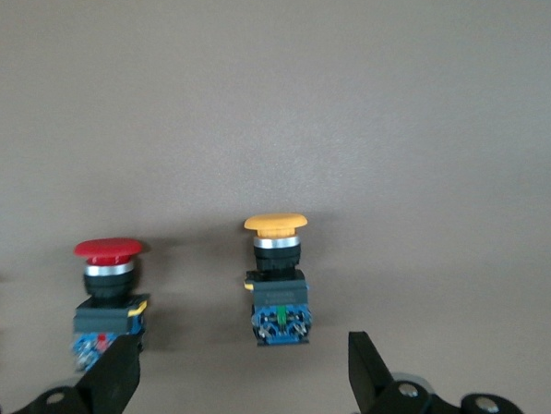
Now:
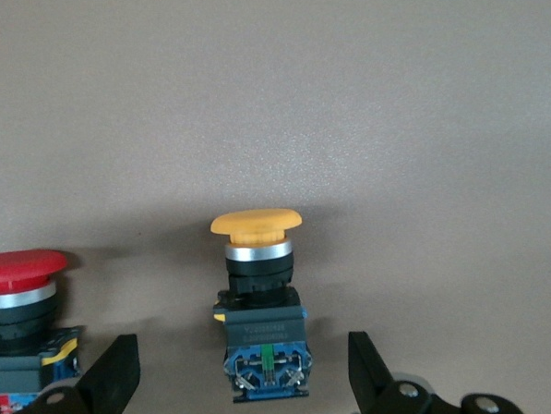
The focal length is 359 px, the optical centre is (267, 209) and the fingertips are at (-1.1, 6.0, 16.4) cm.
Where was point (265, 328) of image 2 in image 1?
[280, 294]
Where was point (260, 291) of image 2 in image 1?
[278, 269]
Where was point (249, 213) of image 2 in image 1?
[270, 216]
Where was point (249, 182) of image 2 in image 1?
[270, 194]
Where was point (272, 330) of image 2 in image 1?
[285, 296]
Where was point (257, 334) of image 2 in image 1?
[275, 298]
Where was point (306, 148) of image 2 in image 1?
[312, 170]
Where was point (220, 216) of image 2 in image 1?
[250, 217]
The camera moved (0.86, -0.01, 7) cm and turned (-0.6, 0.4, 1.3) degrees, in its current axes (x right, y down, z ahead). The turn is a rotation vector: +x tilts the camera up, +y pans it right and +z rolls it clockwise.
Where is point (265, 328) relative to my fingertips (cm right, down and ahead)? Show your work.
Match in image 1: (280, 294)
Lens distortion: small
Corrected for the turn = (280, 294) rotated by (0.6, -0.4, -1.3) degrees = (279, 290)
Shift in y = 290 - 328 = -38 px
Pixels from centre = 290 - 209 = 81 px
Depth = (focal length * move down - pixels from centre * move ahead) / shift = (359 * (-0.01) - 81 * 7) / (-38) = (-3.59 - 567) / (-38) = -570.59 / (-38) = 15.0 cm
Right of the camera = (x - centre x) * depth / focal length = (265 - 267) * 15.0 / 359 = -0.1 cm
Down from the camera = (y - centre y) * depth / focal length = (328 - 209) * 15.0 / 359 = 5.0 cm
From the fingertips = (right, down, depth) - fingertips = (-0.1, 5.0, 15.0) - (-1.1, 6.0, 16.4) = (1.0, -1.0, -1.4) cm
Would the fingertips close on that exact spot? maybe
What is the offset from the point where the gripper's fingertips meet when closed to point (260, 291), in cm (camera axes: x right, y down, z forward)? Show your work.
Match in image 1: (278, 269)
Lens distortion: small
Corrected for the turn = (278, 269) rotated by (0.6, -0.4, -1.3) degrees = (277, 265)
Shift in y = 265 - 291 = -26 px
Pixels from centre = 265 - 209 = 56 px
Depth = (focal length * move down - pixels from centre * move ahead) / shift = (359 * (-0.01) - 56 * 7) / (-26) = (-3.59 - 392) / (-26) = -395.59 / (-26) = 15.2 cm
Right of the camera = (x - centre x) * depth / focal length = (260 - 267) * 15.2 / 359 = -0.3 cm
Down from the camera = (y - centre y) * depth / focal length = (291 - 209) * 15.2 / 359 = 3.5 cm
From the fingertips = (right, down, depth) - fingertips = (-0.3, 3.5, 15.2) - (-1.1, 6.0, 16.4) = (0.8, -2.5, -1.2) cm
Would the fingertips close on that exact spot? no
